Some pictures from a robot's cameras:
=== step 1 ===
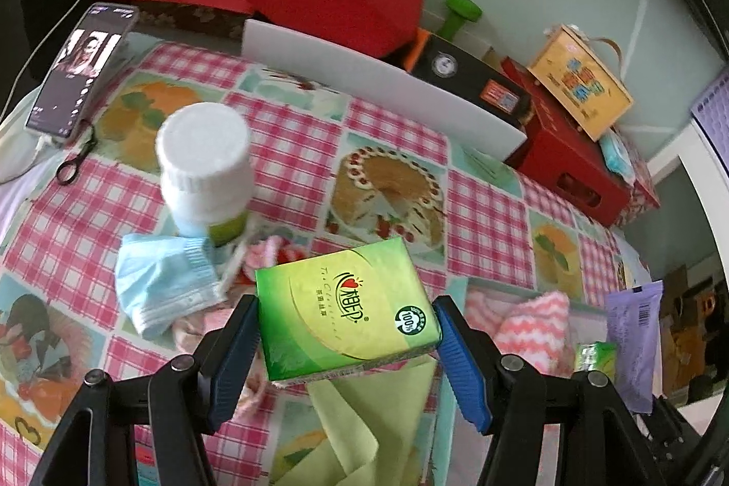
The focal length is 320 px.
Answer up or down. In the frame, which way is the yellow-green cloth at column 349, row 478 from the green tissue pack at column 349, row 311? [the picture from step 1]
down
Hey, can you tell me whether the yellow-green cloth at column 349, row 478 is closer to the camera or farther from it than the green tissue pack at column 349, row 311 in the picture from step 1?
farther
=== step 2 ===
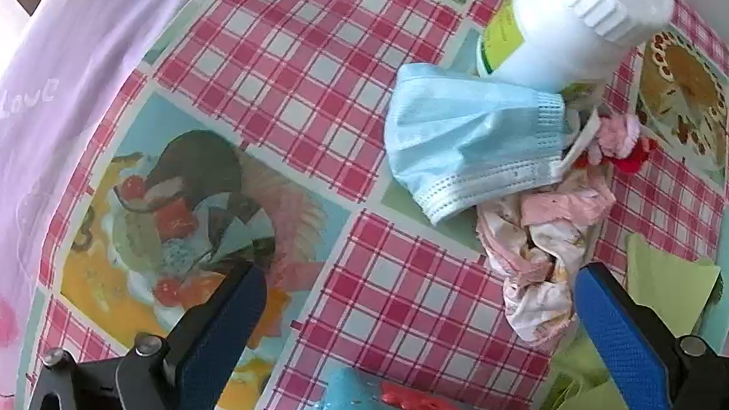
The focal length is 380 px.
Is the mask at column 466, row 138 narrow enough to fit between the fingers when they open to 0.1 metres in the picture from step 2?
yep
